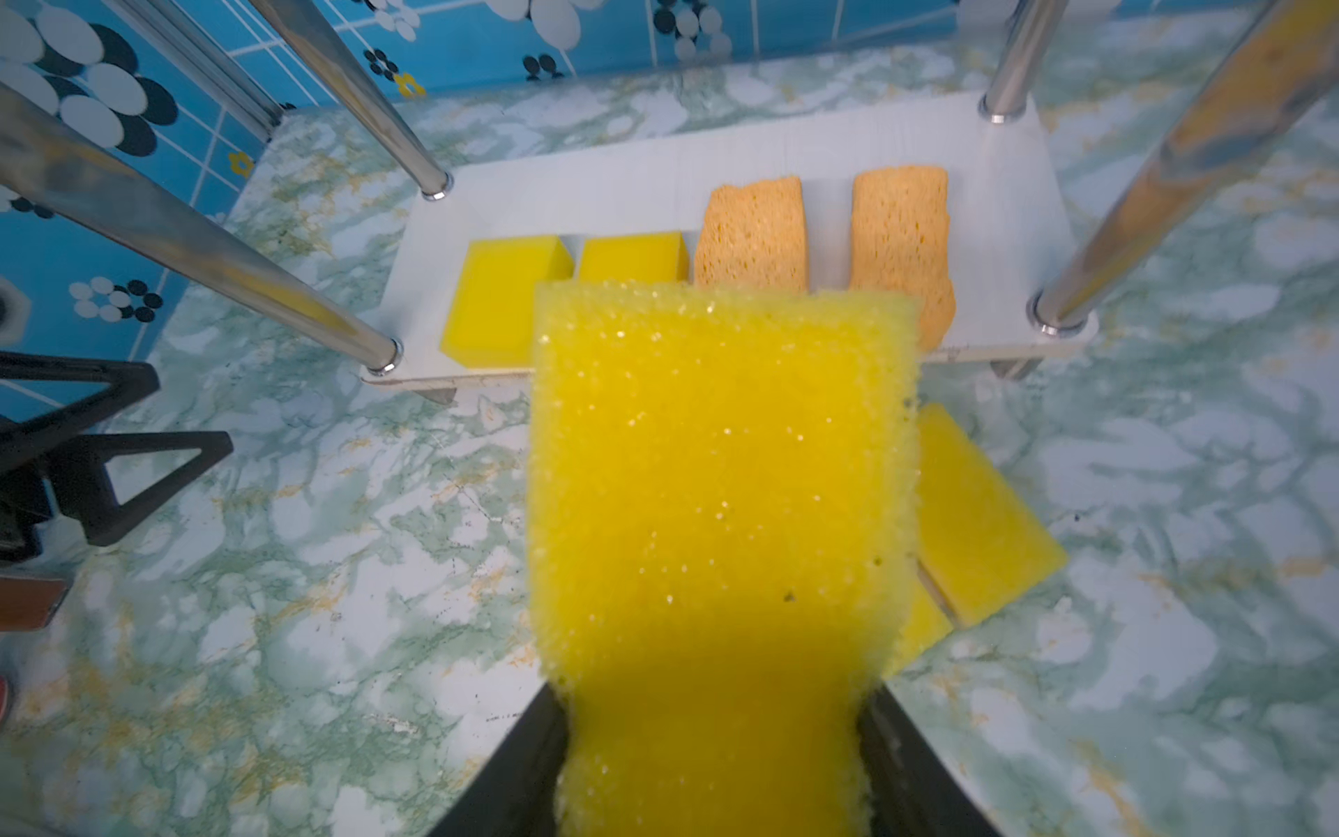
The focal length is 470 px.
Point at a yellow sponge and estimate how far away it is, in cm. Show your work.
Pixel: (490, 323)
Edges: (488, 367), (527, 237)
Size in pixels = sqrt((527 - 488)^2 + (367 - 237)^2) = 136 px
True size: about 9.0 cm
Distance = focal length * true size / size in pixels = 470 * 9.0 / 136 = 31.1 cm
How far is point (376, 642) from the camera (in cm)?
34.7
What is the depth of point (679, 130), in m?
0.48
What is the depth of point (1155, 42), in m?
0.41
